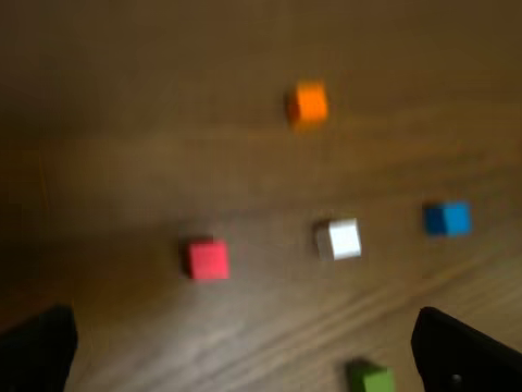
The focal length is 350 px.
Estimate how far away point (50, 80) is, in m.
0.278
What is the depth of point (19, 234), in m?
0.252
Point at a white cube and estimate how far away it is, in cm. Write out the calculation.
Pixel: (338, 234)
Edge pixels: (318, 243), (357, 236)
Span in pixels = √((357 - 318)² + (243 - 236)²) = 40 px
Real span ≈ 3.3 cm
Depth = focal length × real span / span in pixels = 350 × 3.3 / 40 = 28.9 cm
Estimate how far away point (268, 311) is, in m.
0.286
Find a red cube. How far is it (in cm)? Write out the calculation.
Pixel: (208, 252)
Edge pixels: (206, 242), (210, 279)
Span in pixels = √((210 - 206)² + (279 - 242)²) = 37 px
Real span ≈ 2.7 cm
Depth = focal length × real span / span in pixels = 350 × 2.7 / 37 = 25.5 cm
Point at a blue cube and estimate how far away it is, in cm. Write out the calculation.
Pixel: (447, 216)
Edge pixels: (446, 202), (449, 235)
Span in pixels = √((449 - 446)² + (235 - 202)²) = 33 px
Real span ≈ 3.0 cm
Depth = focal length × real span / span in pixels = 350 × 3.0 / 33 = 31.8 cm
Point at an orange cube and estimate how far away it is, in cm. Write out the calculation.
Pixel: (307, 101)
Edge pixels: (289, 104), (327, 102)
Span in pixels = √((327 - 289)² + (104 - 102)²) = 38 px
Real span ≈ 3.4 cm
Depth = focal length × real span / span in pixels = 350 × 3.4 / 38 = 31.3 cm
